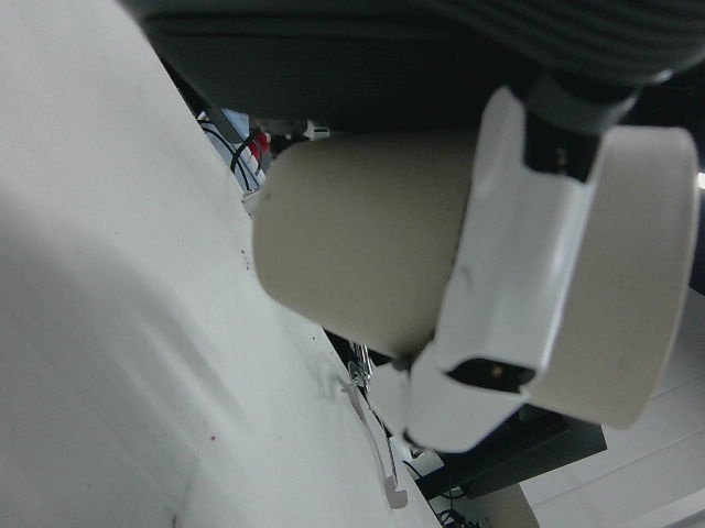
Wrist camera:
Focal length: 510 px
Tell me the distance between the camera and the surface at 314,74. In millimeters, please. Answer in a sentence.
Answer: The surface at 314,74 lies at roughly 88 millimetres from the camera.
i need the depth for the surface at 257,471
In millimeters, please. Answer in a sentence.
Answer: The surface at 257,471 appears at a camera distance of 292 millimetres.
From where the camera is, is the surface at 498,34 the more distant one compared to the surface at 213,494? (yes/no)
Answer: no
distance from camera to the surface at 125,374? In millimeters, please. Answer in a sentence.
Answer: Looking through the camera, the surface at 125,374 is about 218 millimetres away.
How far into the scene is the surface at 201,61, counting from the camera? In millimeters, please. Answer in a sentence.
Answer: The distance between the lens and the surface at 201,61 is 88 millimetres.
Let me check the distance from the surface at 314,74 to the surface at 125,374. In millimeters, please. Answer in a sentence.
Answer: The Euclidean distance from the surface at 314,74 to the surface at 125,374 measures 178 millimetres.
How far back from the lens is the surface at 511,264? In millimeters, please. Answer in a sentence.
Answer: Along the camera's viewing axis, the surface at 511,264 is 78 millimetres out.
